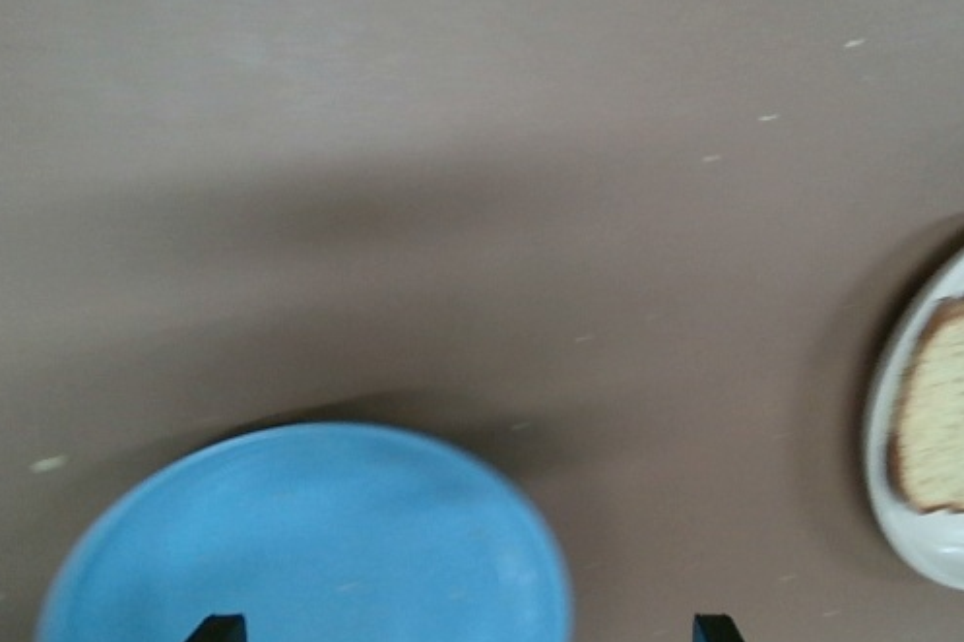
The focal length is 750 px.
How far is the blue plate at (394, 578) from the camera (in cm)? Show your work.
Actual size ≈ 20.3 cm
Edge pixels: (43, 612), (569, 612)
Size in the image = 569 − 43 = 526 px
Distance from the camera = focal length × actual size ÷ size in the image = 750 × 20.3 ÷ 526 = 28.9 cm
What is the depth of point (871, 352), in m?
0.35
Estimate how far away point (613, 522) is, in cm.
34.7
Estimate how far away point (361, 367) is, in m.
0.30
